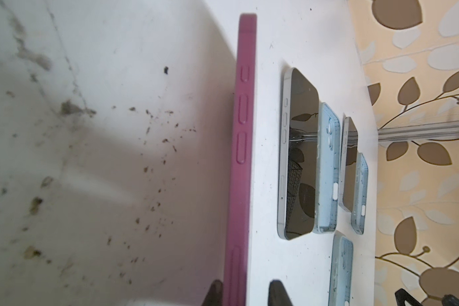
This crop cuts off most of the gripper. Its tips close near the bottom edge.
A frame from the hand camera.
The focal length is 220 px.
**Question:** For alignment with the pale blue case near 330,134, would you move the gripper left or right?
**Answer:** Right!

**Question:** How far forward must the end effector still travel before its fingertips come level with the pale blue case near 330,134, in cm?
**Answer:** 24cm more.

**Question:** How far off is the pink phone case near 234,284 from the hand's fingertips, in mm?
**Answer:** Close to 25mm.

